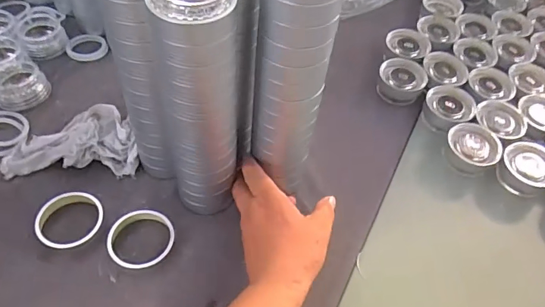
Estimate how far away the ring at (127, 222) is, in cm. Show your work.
Opposite edges: (106, 238), (174, 238)
True size ≈ 7.2 cm
Size in the image = 174 - 106 = 68 px
Focal length ≈ 450 px
Depth = focal length · true size / size in the image = 450 · 7.2 / 68 = 47.6 cm
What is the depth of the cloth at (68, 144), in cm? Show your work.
Opposite edges: (0, 152), (137, 149)
True size ≈ 16.2 cm
Size in the image = √((137 - 0)² + (152 - 149)²) = 137 px
Depth = focal length · true size / size in the image = 450 · 16.2 / 137 = 53.2 cm
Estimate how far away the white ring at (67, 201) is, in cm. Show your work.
Opposite edges: (34, 220), (103, 220)
True size ≈ 7.3 cm
Size in the image = 103 - 34 = 69 px
Depth = focal length · true size / size in the image = 450 · 7.3 / 69 = 47.6 cm
